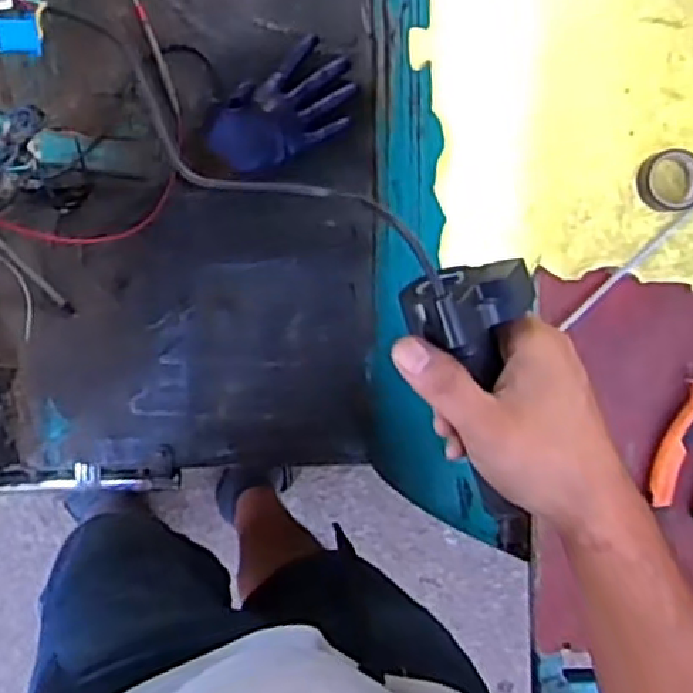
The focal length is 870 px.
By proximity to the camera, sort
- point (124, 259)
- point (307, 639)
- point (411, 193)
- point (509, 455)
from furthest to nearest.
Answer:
1. point (124, 259)
2. point (411, 193)
3. point (307, 639)
4. point (509, 455)

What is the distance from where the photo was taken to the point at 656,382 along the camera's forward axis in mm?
658

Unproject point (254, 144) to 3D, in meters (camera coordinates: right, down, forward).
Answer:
(-0.106, -0.234, 0.996)

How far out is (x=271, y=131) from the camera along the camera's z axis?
997 millimetres

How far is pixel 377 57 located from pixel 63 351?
49.4 cm

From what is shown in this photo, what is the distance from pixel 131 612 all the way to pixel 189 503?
28.55 inches

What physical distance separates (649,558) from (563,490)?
52 mm

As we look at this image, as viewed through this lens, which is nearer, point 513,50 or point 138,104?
point 513,50

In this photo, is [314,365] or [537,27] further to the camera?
[314,365]

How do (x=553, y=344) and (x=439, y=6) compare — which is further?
(x=439, y=6)

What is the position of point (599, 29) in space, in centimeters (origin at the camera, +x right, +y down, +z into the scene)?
(18.5, -23.1, 62.7)

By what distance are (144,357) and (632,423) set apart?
58.1 cm

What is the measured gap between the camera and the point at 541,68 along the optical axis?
0.625m

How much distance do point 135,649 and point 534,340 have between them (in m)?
0.391

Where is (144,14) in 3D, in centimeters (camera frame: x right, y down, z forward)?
(-23.4, -38.3, 98.6)

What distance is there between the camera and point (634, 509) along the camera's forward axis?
440 mm

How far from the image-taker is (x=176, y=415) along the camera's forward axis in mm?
1025

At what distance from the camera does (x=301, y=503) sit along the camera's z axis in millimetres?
1421

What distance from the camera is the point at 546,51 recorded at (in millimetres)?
624

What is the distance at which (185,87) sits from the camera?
1.001 metres

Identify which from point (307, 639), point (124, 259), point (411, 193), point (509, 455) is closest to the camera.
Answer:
point (509, 455)

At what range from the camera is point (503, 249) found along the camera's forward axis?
0.650 m

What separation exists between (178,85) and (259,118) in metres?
0.106
